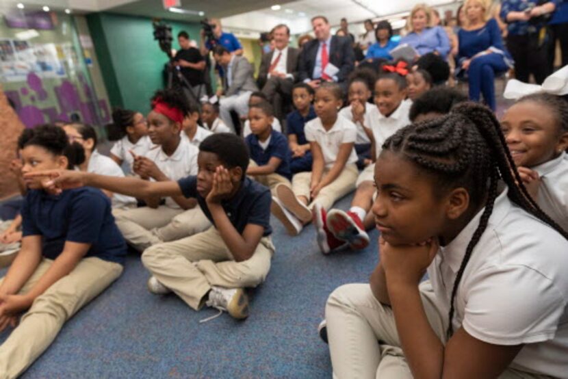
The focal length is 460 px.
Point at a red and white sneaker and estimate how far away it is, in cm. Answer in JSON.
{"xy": [324, 231], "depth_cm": 186.9}
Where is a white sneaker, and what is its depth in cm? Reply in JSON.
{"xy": [229, 301], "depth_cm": 155.6}
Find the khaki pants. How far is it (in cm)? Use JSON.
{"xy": [204, 266], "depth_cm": 171.7}
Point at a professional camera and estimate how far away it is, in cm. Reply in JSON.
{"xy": [163, 36], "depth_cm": 432.7}
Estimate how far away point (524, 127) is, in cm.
129.7
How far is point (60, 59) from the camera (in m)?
5.45
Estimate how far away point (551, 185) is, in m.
1.29
